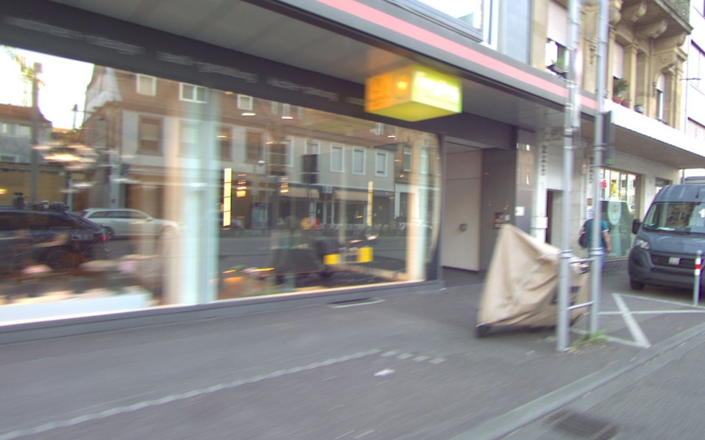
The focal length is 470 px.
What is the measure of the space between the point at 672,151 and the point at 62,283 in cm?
1684

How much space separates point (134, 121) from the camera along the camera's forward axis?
919cm

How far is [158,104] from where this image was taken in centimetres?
759

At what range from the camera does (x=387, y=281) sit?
8.32m

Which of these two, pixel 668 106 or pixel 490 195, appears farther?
pixel 668 106

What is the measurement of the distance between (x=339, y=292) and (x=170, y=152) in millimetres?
3211

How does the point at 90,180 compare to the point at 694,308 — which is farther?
the point at 694,308

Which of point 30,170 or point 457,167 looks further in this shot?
point 30,170

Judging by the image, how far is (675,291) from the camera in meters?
9.96

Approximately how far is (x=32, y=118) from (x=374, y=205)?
30.1 feet

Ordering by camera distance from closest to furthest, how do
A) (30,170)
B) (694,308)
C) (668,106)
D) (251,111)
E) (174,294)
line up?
1. (174,294)
2. (251,111)
3. (694,308)
4. (668,106)
5. (30,170)

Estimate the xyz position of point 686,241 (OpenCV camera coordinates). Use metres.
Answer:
(6.78, 0.41, 9.28)

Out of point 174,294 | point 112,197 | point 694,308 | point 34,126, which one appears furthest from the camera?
point 112,197

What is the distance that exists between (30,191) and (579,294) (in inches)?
966

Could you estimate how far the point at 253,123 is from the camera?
916 cm

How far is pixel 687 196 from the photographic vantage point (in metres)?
10.3

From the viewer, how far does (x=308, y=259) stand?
10.6 m

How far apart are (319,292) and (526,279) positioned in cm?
313

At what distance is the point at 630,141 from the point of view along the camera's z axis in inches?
521

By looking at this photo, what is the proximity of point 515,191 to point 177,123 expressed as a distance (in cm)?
746

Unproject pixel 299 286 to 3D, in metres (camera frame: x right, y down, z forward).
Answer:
(-0.94, 1.14, 8.36)

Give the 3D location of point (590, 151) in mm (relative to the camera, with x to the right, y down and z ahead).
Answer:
(6641, -1838, 12852)

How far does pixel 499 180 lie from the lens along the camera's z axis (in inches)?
429
